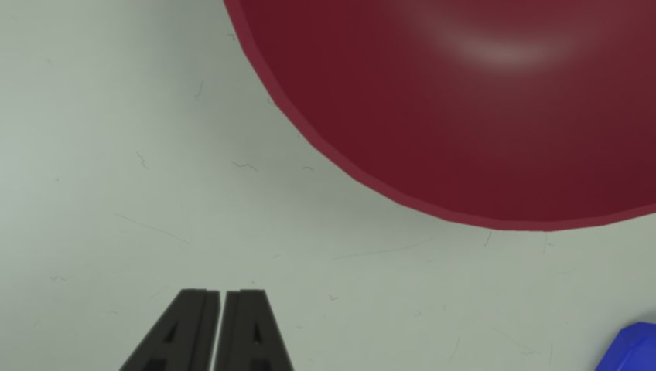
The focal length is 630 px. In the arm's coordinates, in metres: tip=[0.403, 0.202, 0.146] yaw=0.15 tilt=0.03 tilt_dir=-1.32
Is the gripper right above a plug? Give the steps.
Plug: pixel (631, 349)
Going straight down, the gripper lands at: (257, 94)
Error right in the picture ≈ 0.133 m
Error up in the picture ≈ -0.094 m
Picture right, in the arm's axes = (cos(yaw), sin(yaw)) = (cos(0.15), sin(0.15)) = (0.989, 0.149)
Picture up, in the arm's axes = (-sin(yaw), cos(yaw)) = (-0.149, 0.989)
Move = error right * picture right + error up * picture up = 0.133 * (0.989, 0.149) + (-0.094) * (-0.149, 0.989) = (0.146, -0.073) m
Target = tip + move = (0.403, 0.202) + (0.146, -0.073) = (0.549, 0.129) m
Length of the move = sqrt(0.146^2 + (-0.073)^2) = 0.163 m
Lined up (within 0.02 m)? 0.163 >= 0.02, so no
